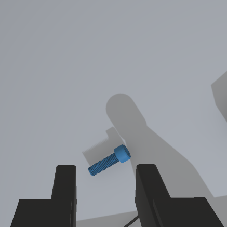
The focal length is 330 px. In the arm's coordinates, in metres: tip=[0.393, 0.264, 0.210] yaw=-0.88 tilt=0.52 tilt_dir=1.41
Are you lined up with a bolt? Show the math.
Bolt: at (110, 160)
Spot straight below the gripper: (163, 154)
Gap right in the picture: about -0.058 m
Gap up in the picture: about -0.006 m
Picture right, in the arm's axes = (cos(yaw), sin(yaw)) = (cos(-0.88), sin(-0.88)) = (0.637, -0.771)
Picture up, in the arm's axes = (-sin(yaw), cos(yaw)) = (0.771, 0.637)
Move = gap right * picture right + gap up * picture up = -0.058 * (0.637, -0.771) + (-0.006) * (0.771, 0.637) = (-0.042, 0.041) m
Target = tip + move = (0.393, 0.264) + (-0.042, 0.041) = (0.351, 0.305) m
Length of the move = sqrt((-0.042)^2 + 0.041^2) = 0.059 m
Lined up (within 0.02 m)? 0.059 >= 0.02, so no
